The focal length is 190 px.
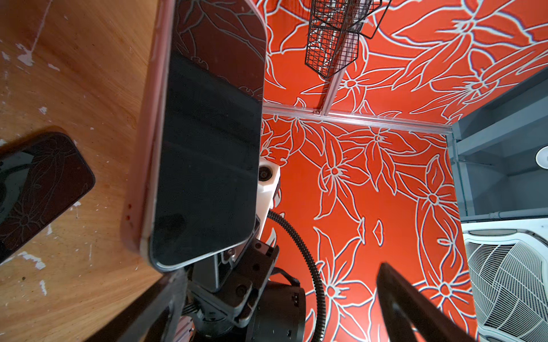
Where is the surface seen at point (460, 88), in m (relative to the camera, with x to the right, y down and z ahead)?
(0.607, -0.236, 0.640)

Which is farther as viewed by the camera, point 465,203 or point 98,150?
point 465,203

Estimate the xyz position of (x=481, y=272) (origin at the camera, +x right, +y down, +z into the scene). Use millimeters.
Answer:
(1751, 878, 1658)

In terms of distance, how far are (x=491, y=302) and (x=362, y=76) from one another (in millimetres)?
2163

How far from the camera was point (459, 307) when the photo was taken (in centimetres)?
64.1

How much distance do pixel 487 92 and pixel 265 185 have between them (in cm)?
85.9

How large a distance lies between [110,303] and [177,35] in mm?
403

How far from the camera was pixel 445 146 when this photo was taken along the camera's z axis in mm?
823

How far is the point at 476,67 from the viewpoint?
1.843 ft

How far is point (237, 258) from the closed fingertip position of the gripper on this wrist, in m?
0.067

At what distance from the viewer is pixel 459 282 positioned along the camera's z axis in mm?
664

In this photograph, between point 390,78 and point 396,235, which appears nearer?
point 390,78

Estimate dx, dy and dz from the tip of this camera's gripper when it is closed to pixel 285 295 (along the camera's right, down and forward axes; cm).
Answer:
(0.8, 7.8, 10.7)

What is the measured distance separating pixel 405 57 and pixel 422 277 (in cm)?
68.5

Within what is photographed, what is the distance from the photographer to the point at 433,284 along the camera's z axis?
2.172 feet

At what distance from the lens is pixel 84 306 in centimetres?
26.0

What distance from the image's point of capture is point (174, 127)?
8.0 centimetres

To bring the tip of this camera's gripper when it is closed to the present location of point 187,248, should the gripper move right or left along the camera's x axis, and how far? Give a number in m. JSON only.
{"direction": "left", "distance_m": 0.041}

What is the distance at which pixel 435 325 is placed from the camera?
6.3 centimetres

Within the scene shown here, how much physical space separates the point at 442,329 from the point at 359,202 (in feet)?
2.445

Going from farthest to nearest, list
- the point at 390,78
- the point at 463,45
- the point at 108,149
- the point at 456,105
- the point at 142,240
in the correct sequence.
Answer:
1. the point at 456,105
2. the point at 390,78
3. the point at 463,45
4. the point at 108,149
5. the point at 142,240

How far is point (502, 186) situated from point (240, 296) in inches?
134.29

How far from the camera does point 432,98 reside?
69.8 centimetres

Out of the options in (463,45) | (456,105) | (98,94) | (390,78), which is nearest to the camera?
(98,94)

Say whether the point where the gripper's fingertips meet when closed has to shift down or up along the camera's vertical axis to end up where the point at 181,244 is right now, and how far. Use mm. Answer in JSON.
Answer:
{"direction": "up", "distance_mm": 18}

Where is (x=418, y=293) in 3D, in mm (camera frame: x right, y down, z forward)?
(56, 49, 77)
